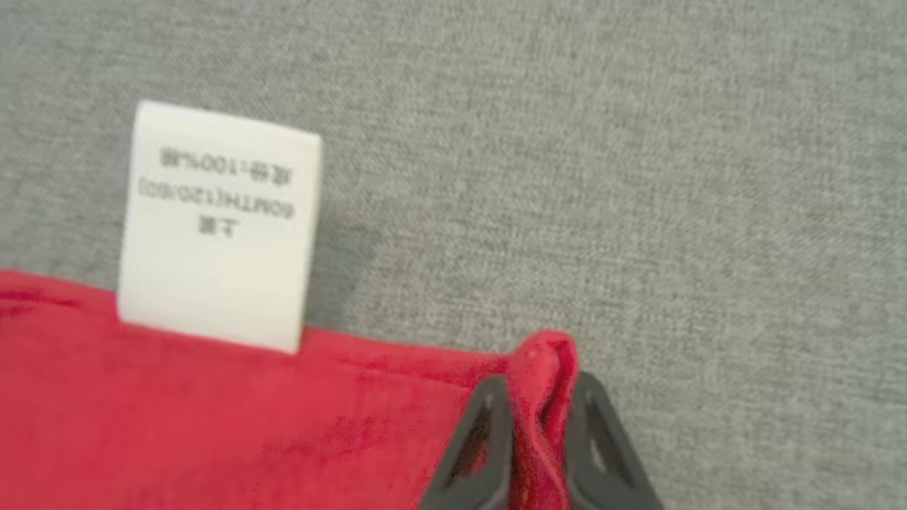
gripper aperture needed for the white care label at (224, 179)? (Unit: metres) Approx. 0.03 metres
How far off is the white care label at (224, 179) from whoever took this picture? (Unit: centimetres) Approx. 9 centimetres
